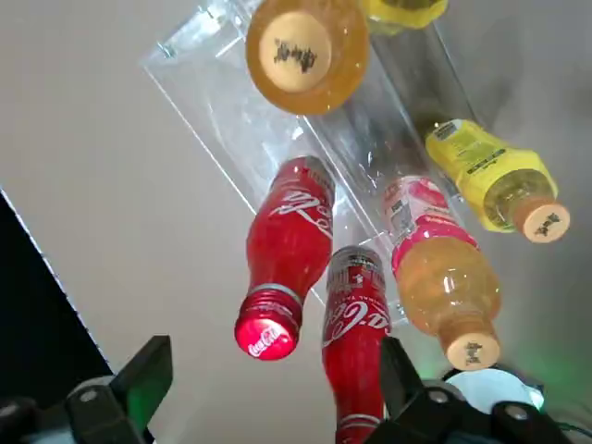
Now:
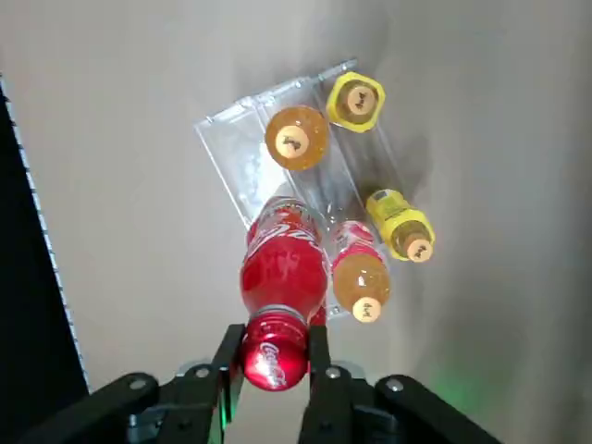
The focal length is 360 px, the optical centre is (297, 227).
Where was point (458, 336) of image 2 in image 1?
[559, 303]
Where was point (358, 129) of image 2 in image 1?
[417, 20]
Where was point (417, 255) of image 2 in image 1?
[542, 232]
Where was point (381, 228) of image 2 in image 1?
[460, 182]
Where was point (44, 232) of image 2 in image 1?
[28, 233]
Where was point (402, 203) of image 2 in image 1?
[489, 141]
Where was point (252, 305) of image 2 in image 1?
moved
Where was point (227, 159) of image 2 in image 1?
[205, 111]
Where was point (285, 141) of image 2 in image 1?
[280, 54]
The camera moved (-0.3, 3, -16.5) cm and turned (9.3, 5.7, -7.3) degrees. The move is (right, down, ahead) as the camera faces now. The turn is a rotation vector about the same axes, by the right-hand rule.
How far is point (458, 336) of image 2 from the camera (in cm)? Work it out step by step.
Match in image 1: (559, 303)
Lens distortion: small
Without the rotation = (559, 303) rotated by (-9.3, -5.7, 7.3) degrees = (505, 390)
Parallax in y = 390 - 336 = 54 px
Pixels from centre = 390 - 227 = 163 px
Depth = (focal length * move down - pixels from centre * move ahead) / parallax = (360 * 3 - 163 * (-16.5)) / 54 = (1080 - (-2689.5)) / 54 = 3769.5 / 54 = 69.8 cm
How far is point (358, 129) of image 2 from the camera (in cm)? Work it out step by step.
Match in image 1: (417, 20)
Lens distortion: small
Without the rotation = (417, 20) rotated by (-9.3, -5.7, 7.3) degrees = (391, 109)
Parallax in x = 391 - 358 = 33 px
Pixels from centre = 391 - 297 = 94 px
Depth = (focal length * move right - pixels from centre * move ahead) / parallax = (360 * (-0.3) - 94 * (-16.5)) / 33 = (-108 - (-1551)) / 33 = 1443 / 33 = 43.7 cm
